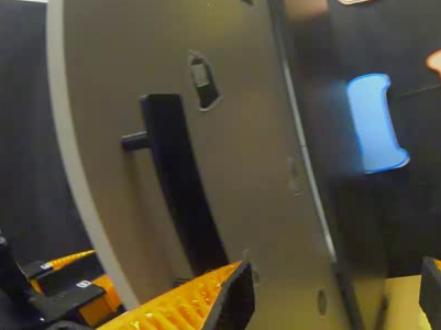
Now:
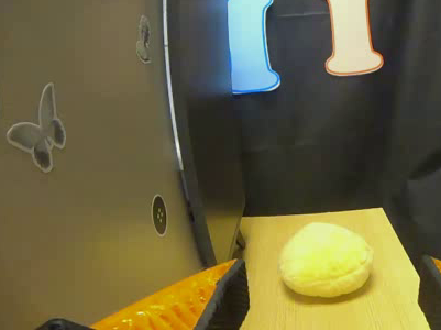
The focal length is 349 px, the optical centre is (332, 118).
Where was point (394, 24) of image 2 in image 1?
out of view
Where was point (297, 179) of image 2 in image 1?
[438, 241]
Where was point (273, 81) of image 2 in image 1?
[402, 159]
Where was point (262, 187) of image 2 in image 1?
[403, 252]
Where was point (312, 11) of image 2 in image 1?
[427, 85]
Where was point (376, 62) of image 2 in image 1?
out of view
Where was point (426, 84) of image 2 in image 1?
out of view
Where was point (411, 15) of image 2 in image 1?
out of view
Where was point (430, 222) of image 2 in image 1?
out of view
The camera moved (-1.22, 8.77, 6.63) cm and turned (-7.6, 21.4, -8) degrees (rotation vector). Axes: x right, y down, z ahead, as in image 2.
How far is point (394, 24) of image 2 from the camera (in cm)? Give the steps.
Same point in image 1: out of view, so can't triangulate
Estimated depth ~ 84.5 cm
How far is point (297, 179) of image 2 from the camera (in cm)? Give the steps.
Same point in image 1: (438, 241)
Lens distortion: too large to triangulate
Estimated depth ~ 84.6 cm
